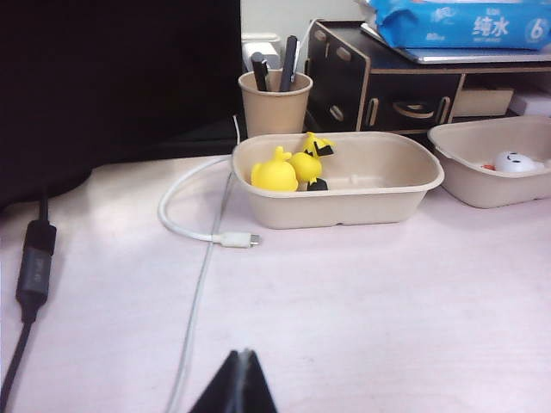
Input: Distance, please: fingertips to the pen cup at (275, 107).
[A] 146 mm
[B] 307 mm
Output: B
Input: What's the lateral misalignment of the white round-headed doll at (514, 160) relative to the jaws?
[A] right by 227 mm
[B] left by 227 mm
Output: A
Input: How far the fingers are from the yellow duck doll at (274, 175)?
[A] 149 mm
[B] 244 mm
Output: B
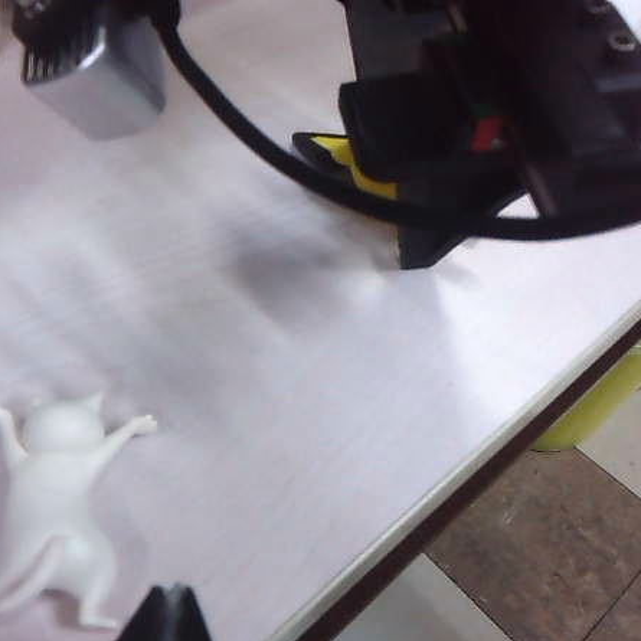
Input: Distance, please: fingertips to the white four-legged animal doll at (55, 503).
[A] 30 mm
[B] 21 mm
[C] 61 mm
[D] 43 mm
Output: C
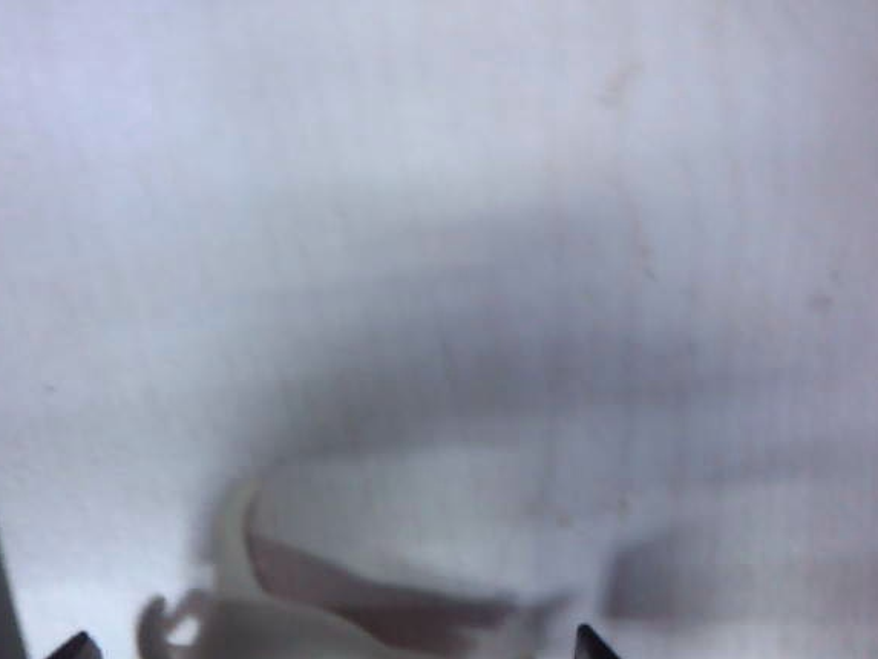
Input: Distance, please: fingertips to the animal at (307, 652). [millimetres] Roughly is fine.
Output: 12 mm
